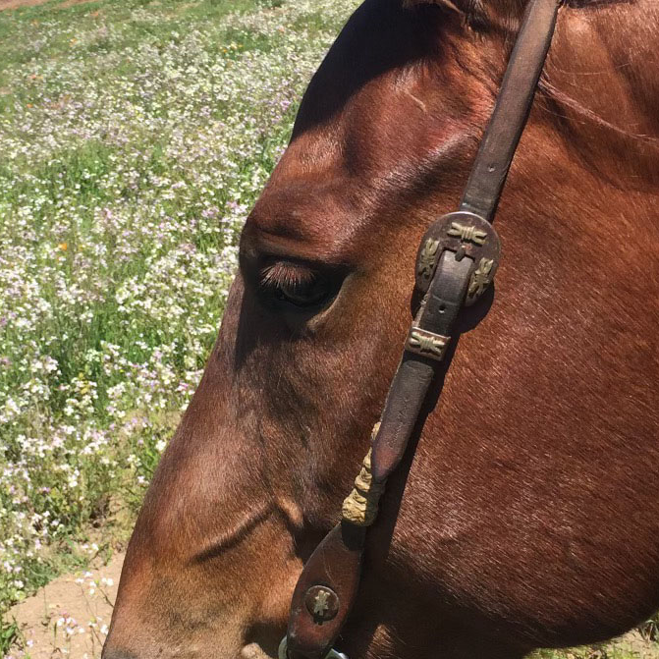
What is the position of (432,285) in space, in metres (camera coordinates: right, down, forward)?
(0.14, -0.06, 1.29)

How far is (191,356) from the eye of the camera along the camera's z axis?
4.84 metres

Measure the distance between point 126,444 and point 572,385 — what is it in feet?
11.3

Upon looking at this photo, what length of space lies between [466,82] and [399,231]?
23 centimetres

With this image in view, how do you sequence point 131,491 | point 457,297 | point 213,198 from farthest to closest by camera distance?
point 213,198 → point 131,491 → point 457,297

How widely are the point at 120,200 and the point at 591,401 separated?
6.62 m

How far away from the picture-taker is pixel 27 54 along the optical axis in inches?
772

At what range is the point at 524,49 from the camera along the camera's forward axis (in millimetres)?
1285

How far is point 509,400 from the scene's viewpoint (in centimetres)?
133

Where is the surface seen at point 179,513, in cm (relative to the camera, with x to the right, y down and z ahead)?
(-26, 32, 161)

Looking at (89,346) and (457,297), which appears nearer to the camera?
(457,297)

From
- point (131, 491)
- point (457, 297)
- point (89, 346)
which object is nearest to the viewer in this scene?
point (457, 297)

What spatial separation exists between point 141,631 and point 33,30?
2362cm

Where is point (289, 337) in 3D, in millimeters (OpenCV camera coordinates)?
(-64, 11, 1437)

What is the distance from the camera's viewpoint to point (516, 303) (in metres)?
1.32

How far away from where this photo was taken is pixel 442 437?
1357 mm

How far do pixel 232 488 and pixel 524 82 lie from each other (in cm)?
79

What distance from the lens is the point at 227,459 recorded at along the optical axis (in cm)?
156

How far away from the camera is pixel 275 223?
139cm

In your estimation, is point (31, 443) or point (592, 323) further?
point (31, 443)

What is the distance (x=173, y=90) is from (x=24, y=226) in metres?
4.79

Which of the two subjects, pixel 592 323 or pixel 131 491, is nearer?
pixel 592 323

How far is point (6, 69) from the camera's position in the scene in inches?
719
